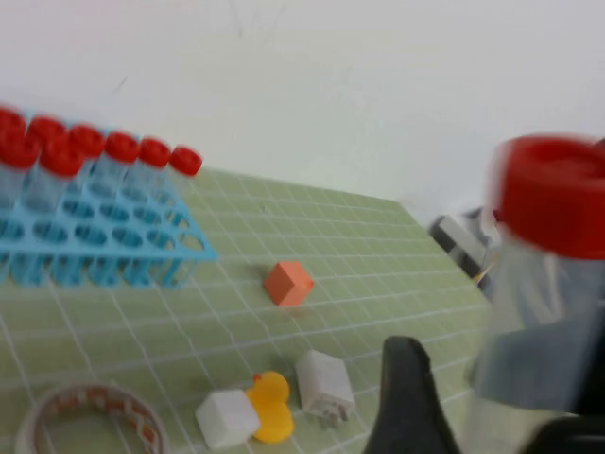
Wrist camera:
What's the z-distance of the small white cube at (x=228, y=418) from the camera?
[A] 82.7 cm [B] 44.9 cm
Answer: B
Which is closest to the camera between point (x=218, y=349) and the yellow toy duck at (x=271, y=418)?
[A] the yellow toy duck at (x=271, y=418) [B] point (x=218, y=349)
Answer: A
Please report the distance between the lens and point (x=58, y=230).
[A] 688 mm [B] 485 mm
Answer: B
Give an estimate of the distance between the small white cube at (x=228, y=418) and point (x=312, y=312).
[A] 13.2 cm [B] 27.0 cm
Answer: B
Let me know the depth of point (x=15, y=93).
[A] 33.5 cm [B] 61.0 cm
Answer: B
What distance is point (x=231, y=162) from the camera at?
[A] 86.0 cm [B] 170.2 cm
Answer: A
